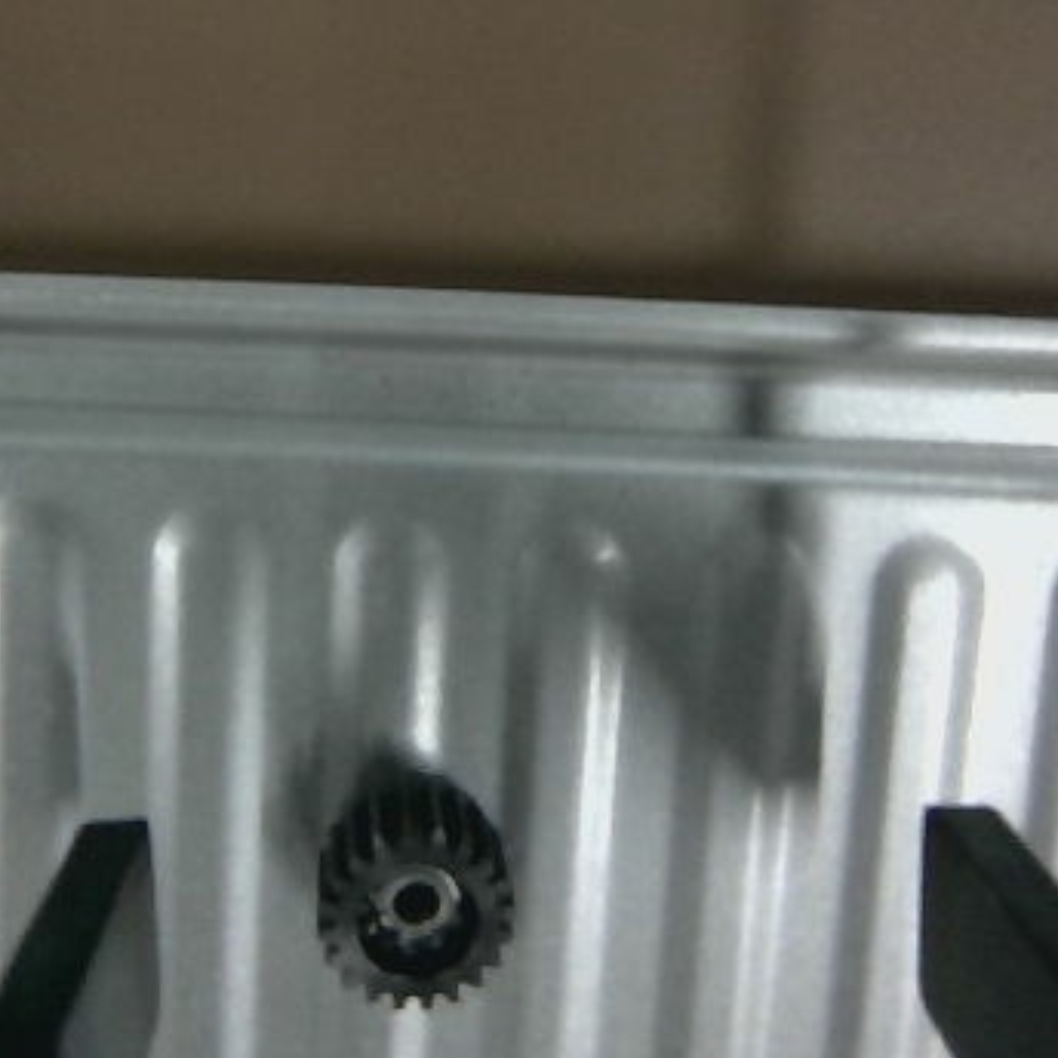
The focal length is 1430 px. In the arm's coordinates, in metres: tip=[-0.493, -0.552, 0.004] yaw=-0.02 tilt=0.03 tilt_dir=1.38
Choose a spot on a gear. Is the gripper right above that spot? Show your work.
Gear: at (413, 896)
Going straight down, the gripper lands at: (526, 841)
Error right in the picture ≈ -0.013 m
Error up in the picture ≈ -0.002 m
Picture right, in the arm's axes = (cos(yaw), sin(yaw)) = (cos(-0.02), sin(-0.02)) = (1.000, -0.020)
Picture up, in the arm's axes = (-sin(yaw), cos(yaw)) = (0.020, 1.000)
Move = error right · picture right + error up · picture up = -0.013 · (1.000, -0.020) + (-0.002) · (0.020, 1.000) = (-0.013, -0.002) m
New position = tip + move = (-0.493, -0.552) + (-0.013, -0.002) = (-0.506, -0.554) m
Distance to move = √((-0.013)² + (-0.002)²) = 0.013 m
Lined up (within 0.02 m)? 0.013 < 0.02, so yes
